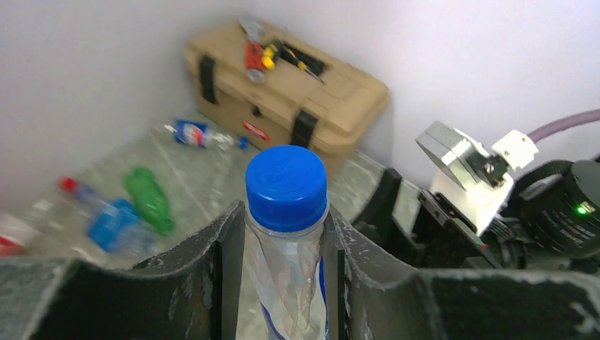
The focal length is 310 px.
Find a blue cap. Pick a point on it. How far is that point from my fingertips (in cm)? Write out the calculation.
Where the fingertips would meet: pixel (286, 208), depth ≈ 14.9 cm
Blue cap: pixel (286, 177), depth ≈ 11.3 cm
Ahead = object depth − fingertip depth = 11.3 − 14.9 = -3.6 cm
Right of the fingertips ≈ 0.1 cm
Down from the fingertips ≈ -1.5 cm
Distance = √(ahead² + right² + down²) = √((-3.6)² + 0.1² + (-1.5)²) = 3.9 cm
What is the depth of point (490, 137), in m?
0.66
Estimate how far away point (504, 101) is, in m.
0.61
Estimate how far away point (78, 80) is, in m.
0.56
